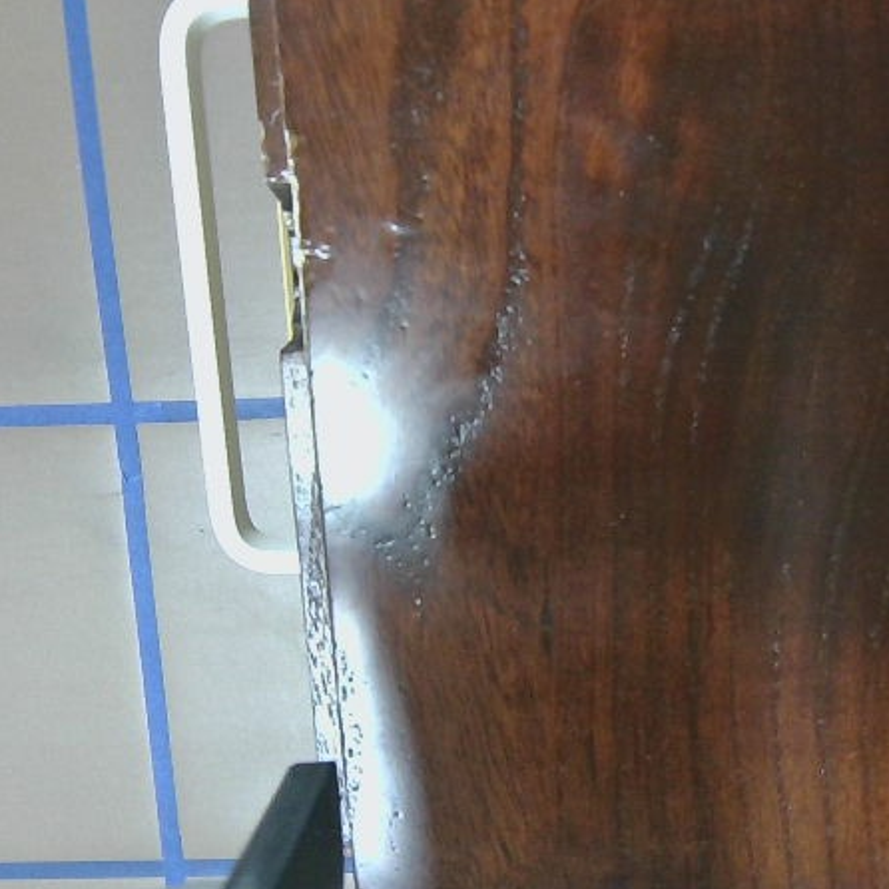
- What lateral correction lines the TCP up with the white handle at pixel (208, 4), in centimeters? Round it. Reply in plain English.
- Measured sideways from the fingers, the position of the white handle at pixel (208, 4) is 10 centimeters to the left.
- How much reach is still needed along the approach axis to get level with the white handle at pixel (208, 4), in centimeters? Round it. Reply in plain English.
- In the gripper's forward direction, the gap from the tips to the white handle at pixel (208, 4) measures 11 centimeters.
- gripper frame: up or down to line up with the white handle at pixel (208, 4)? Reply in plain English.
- In the gripper's frame, pointing straight at the white handle at pixel (208, 4) requires the gripper to move up.
